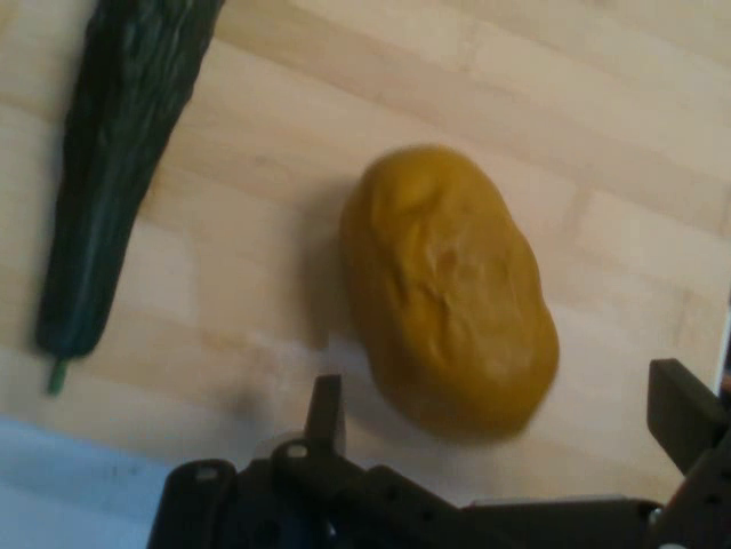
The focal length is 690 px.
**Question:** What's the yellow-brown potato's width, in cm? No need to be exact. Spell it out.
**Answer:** six centimetres

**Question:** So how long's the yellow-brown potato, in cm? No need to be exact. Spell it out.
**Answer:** nine centimetres

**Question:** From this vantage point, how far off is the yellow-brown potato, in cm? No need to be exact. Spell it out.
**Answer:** twenty centimetres

